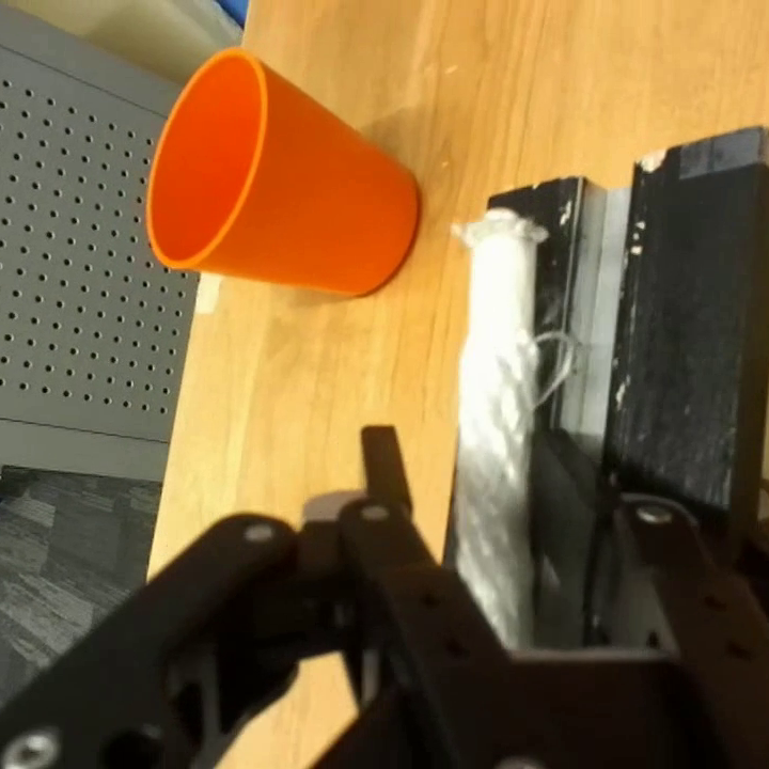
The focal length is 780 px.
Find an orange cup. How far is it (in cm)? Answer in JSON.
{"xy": [281, 206], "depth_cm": 25.7}
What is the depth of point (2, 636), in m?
2.607
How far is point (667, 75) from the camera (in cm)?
23.3
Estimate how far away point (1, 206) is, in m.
0.892
